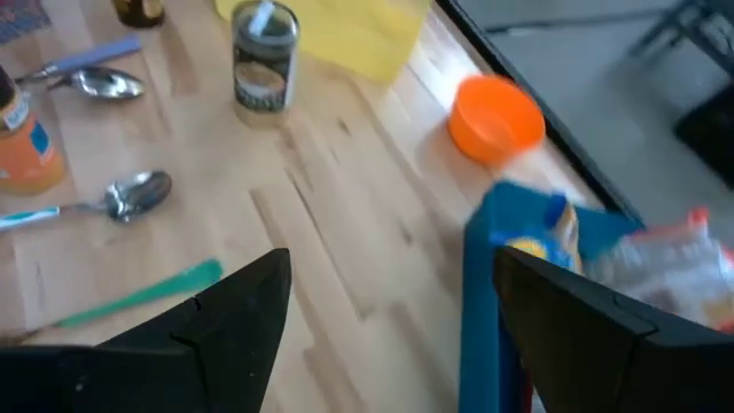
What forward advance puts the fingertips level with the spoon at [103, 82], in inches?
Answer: 10.9
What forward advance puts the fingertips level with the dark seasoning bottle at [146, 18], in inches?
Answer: 14.0
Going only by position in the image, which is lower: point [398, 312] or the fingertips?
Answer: point [398, 312]
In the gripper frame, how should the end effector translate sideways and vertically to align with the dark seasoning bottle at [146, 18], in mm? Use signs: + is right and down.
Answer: [-252, -104]
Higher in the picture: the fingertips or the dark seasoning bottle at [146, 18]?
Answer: the dark seasoning bottle at [146, 18]
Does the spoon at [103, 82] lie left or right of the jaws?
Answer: left
